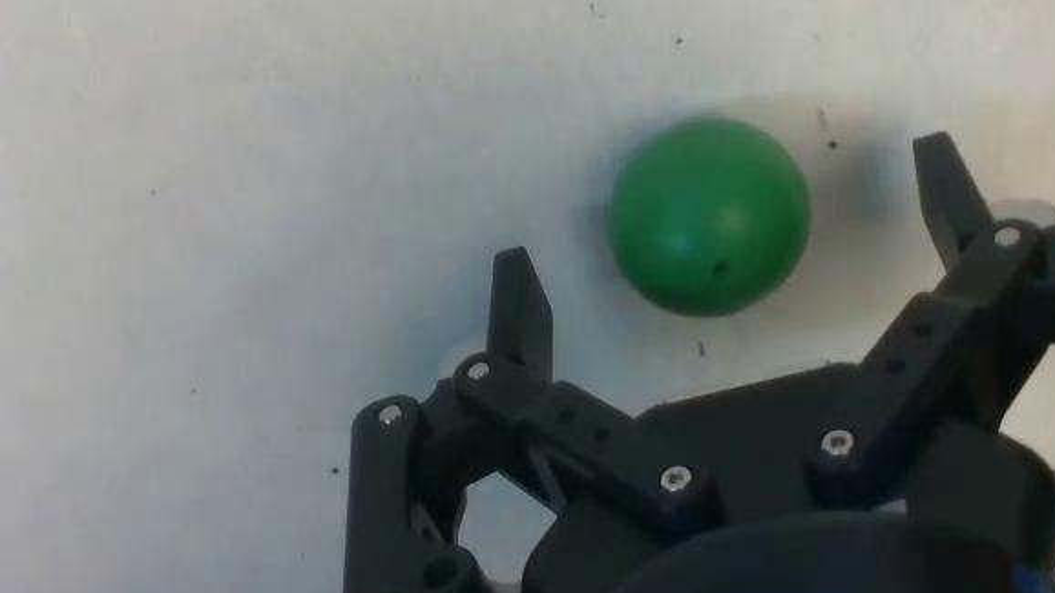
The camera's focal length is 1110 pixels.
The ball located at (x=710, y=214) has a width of 4.3 centimeters.
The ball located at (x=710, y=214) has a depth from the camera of 22.1 centimeters.
